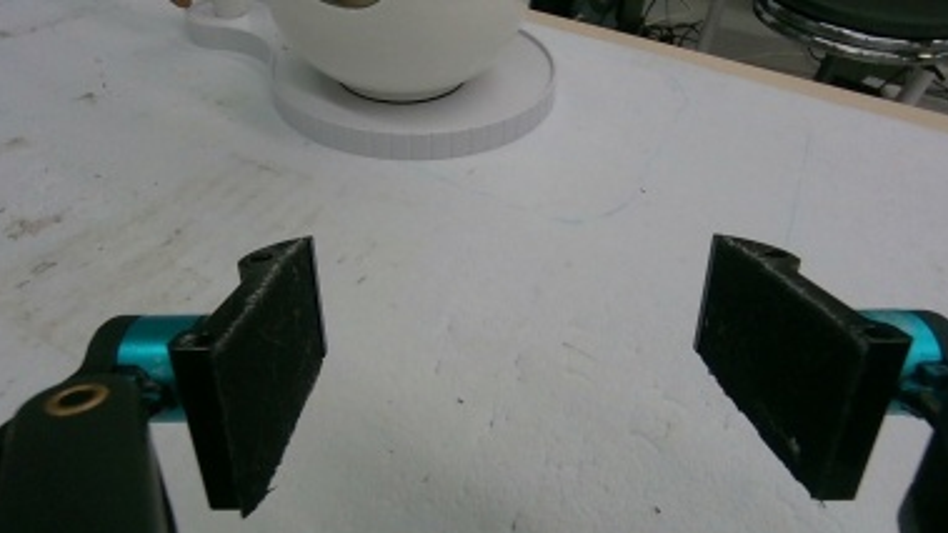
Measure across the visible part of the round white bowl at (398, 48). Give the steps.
Real size ≈ 10.0 cm
Edges: (296, 51), (499, 51)
Size in the image = 499 − 296 = 203 px
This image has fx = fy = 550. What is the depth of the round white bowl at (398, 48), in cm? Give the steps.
Distance = focal length × real size / size in the image = 550 × 10.0 / 203 = 27.1 cm
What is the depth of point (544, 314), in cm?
20.8
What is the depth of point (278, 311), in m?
0.091
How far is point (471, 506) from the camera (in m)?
0.157
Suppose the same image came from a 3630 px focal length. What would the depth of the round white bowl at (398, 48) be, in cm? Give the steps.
Distance = focal length × real size / size in the image = 3630 × 10.0 / 203 = 178.8 cm
